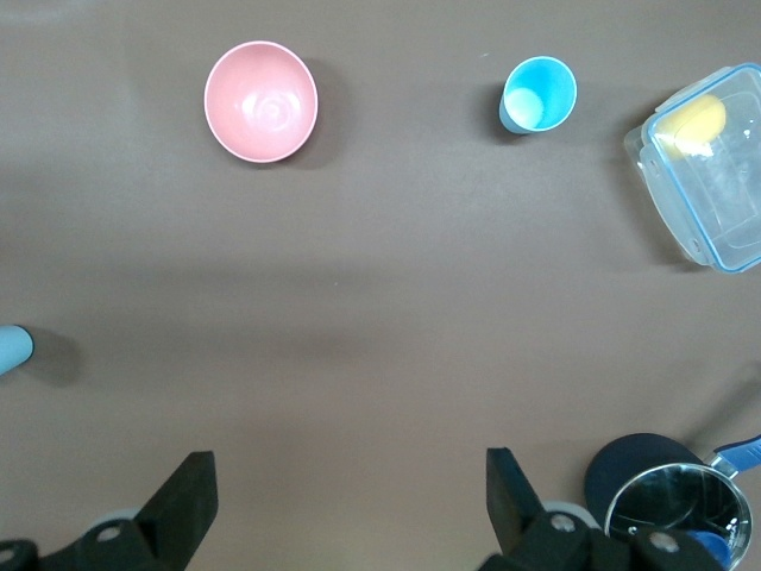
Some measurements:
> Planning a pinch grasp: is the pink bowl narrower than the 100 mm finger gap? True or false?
False.
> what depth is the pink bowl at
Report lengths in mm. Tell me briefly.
Estimated at 564 mm.
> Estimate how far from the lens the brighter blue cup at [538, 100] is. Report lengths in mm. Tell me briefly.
Estimated at 556 mm.
